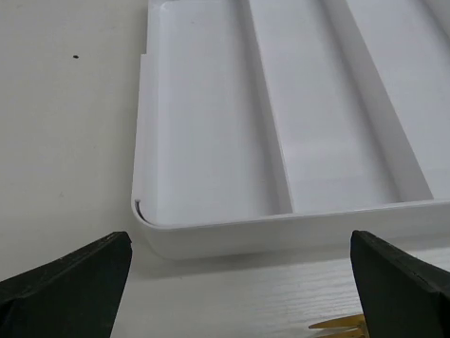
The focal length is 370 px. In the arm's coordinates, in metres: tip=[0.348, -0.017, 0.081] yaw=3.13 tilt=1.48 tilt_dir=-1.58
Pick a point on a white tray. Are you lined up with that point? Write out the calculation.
White tray: at (322, 103)
Going straight down, the gripper lands at: (239, 296)
Gap right in the image ≈ 0.058 m
Gap up in the image ≈ 0.144 m
Image right, in the arm's axes = (cos(yaw), sin(yaw)) = (cos(3.13), sin(3.13)) = (-1.000, 0.012)
Image up, in the arm's axes = (-sin(yaw), cos(yaw)) = (-0.012, -1.000)
Move = gap right * image right + gap up * image up = 0.058 * (-1.000, 0.012) + 0.144 * (-0.012, -1.000) = (-0.060, -0.143) m
Target = tip + move = (0.348, -0.017) + (-0.060, -0.143) = (0.288, -0.160) m
Length of the move = sqrt((-0.060)^2 + (-0.143)^2) = 0.155 m
Lined up (within 0.02 m)? 0.155 >= 0.02, so no
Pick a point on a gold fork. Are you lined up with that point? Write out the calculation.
Gold fork: at (356, 336)
Going straight down, the gripper lands at: (239, 296)
Gap right in the image ≈ 0.061 m
Gap up in the image ≈ -0.022 m
Image right, in the arm's axes = (cos(yaw), sin(yaw)) = (cos(3.13), sin(3.13)) = (-1.000, 0.012)
Image up, in the arm's axes = (-sin(yaw), cos(yaw)) = (-0.012, -1.000)
Move = gap right * image right + gap up * image up = 0.061 * (-1.000, 0.012) + (-0.022) * (-0.012, -1.000) = (-0.061, 0.023) m
Target = tip + move = (0.348, -0.017) + (-0.061, 0.023) = (0.287, 0.006) m
Length of the move = sqrt((-0.061)^2 + 0.023^2) = 0.065 m
Lined up (within 0.02 m)? 0.065 >= 0.02, so no
